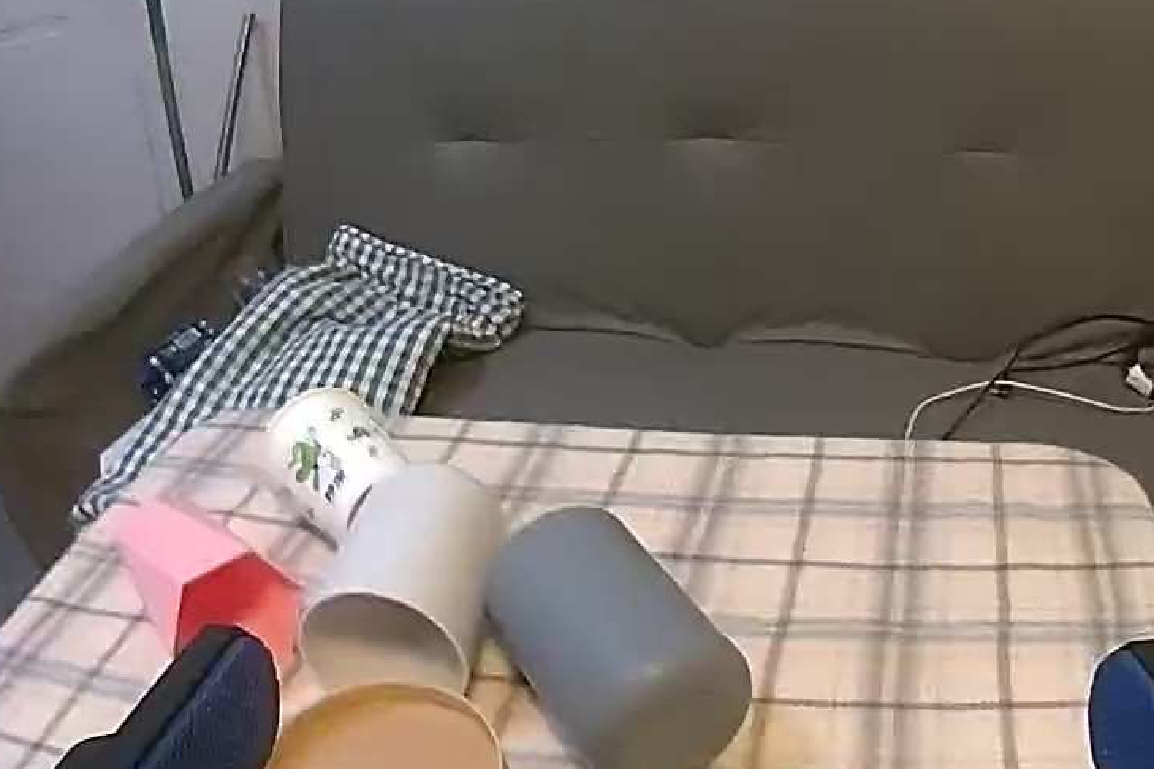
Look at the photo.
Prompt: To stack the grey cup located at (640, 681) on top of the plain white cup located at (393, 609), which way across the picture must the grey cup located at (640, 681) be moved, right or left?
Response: Left

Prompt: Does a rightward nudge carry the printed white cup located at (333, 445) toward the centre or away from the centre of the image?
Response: Toward the centre

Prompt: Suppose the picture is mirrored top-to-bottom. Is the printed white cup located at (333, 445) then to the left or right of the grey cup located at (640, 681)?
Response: Left

